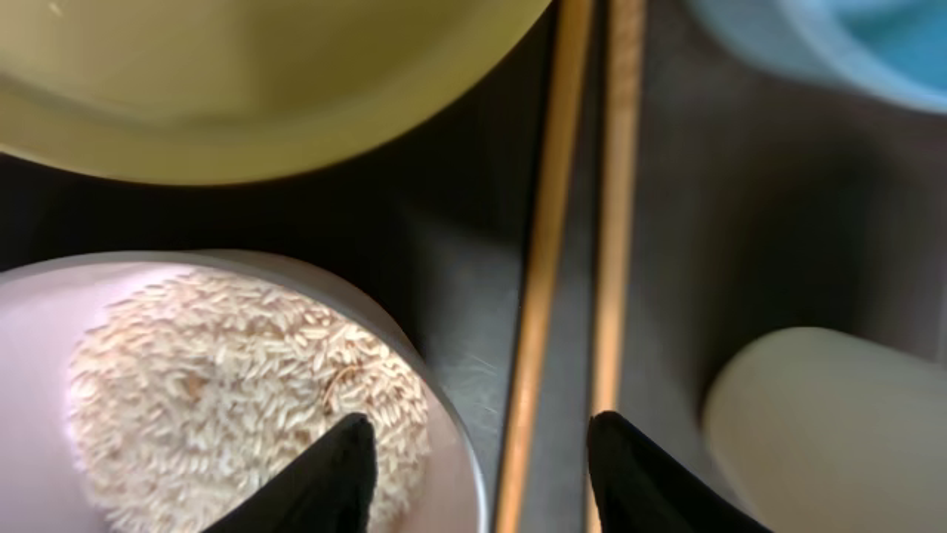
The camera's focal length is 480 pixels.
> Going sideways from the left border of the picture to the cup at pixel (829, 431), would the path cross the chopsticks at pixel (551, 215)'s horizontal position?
yes
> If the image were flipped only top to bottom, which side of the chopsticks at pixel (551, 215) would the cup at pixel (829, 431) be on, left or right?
right
